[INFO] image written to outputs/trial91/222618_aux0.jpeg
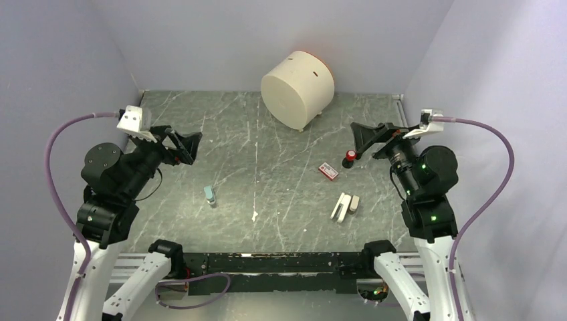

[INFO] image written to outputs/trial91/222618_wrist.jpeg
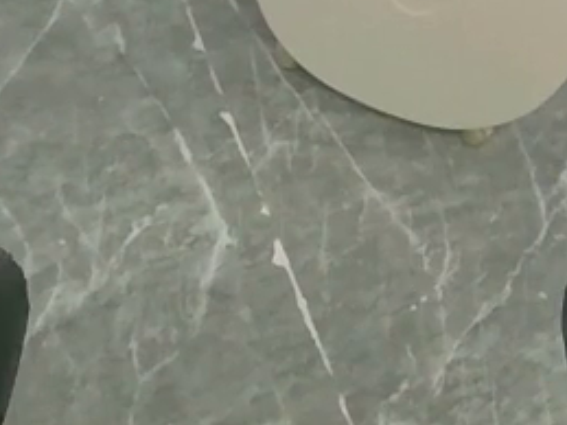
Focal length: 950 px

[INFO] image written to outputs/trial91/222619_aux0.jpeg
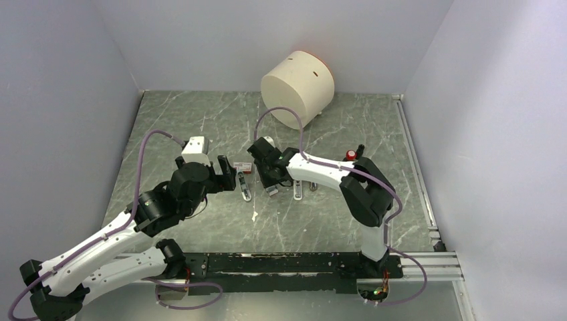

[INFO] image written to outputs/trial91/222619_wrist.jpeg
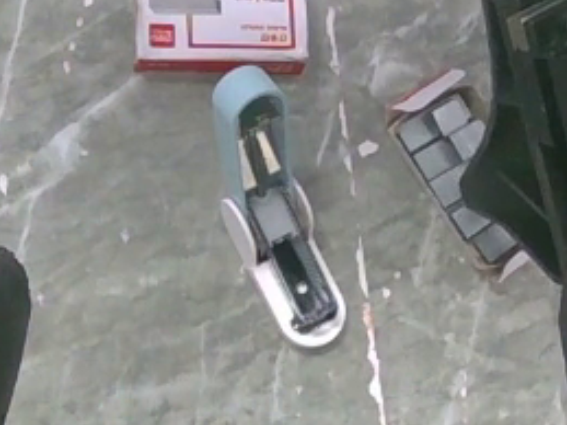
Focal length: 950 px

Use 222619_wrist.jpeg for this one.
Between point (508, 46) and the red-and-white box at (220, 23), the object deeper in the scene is the red-and-white box at (220, 23).
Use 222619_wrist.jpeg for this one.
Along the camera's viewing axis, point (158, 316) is 36cm out.
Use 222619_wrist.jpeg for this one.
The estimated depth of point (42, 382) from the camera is 35cm.
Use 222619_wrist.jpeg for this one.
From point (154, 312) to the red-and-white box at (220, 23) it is 12cm.
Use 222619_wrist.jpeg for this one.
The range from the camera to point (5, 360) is 14cm.
